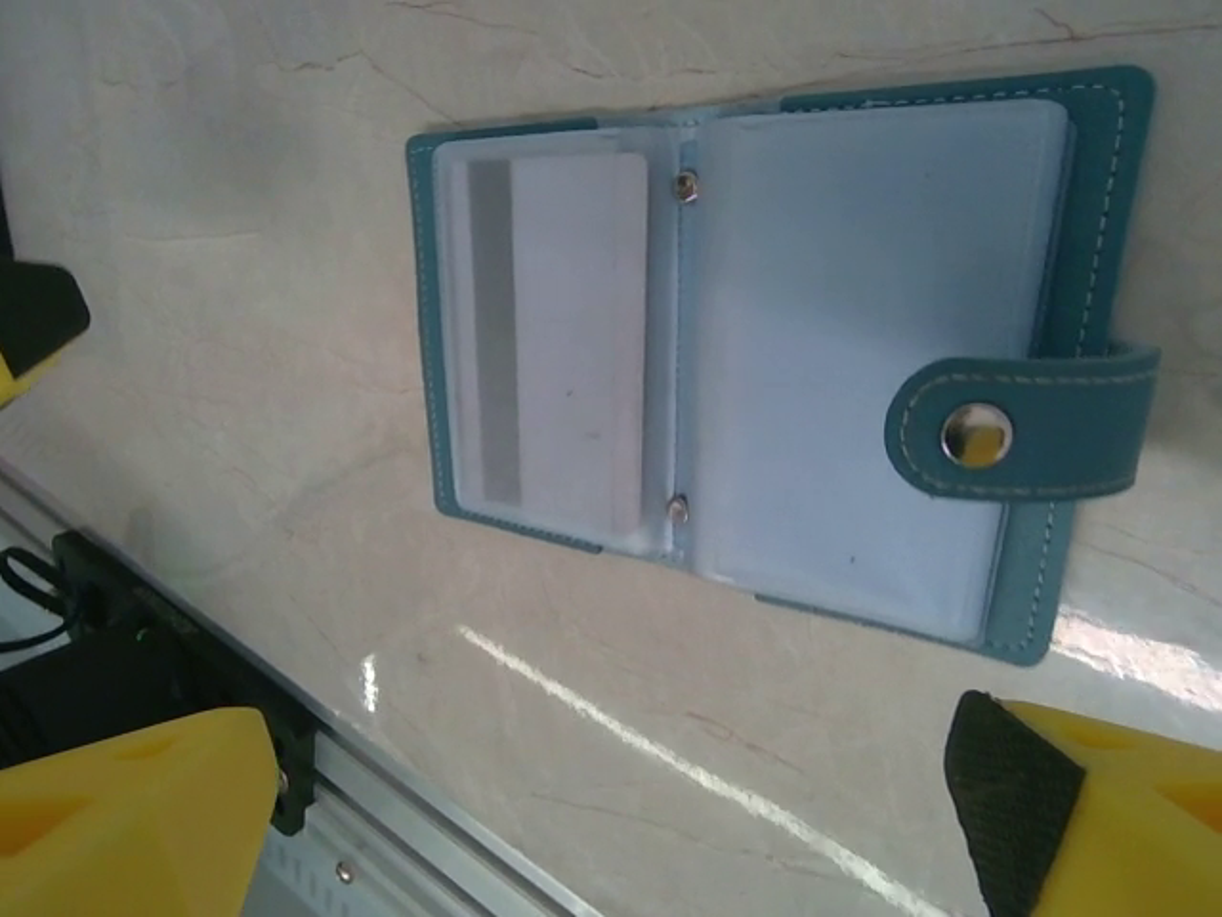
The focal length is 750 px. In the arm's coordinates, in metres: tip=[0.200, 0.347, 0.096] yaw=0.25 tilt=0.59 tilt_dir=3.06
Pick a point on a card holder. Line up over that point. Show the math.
Card holder: pixel (770, 333)
Where the gripper would land: (810, 542)
Gap right in the image ≈ -0.011 m
Gap up in the image ≈ 0.043 m
Image right, in the arm's axes = (cos(yaw), sin(yaw)) = (cos(0.25), sin(0.25)) = (0.969, 0.247)
Image up, in the arm's axes = (-sin(yaw), cos(yaw)) = (-0.247, 0.969)
Move = gap right · image right + gap up · image up = -0.011 · (0.969, 0.247) + 0.043 · (-0.247, 0.969) = (-0.021, 0.039) m
New position = tip + move = (0.200, 0.347) + (-0.021, 0.039) = (0.179, 0.386) m
Length of the move = √((-0.021)² + 0.039²) = 0.044 m
Lined up before moving (within 0.02 m)? 0.044 ≥ 0.02, so no
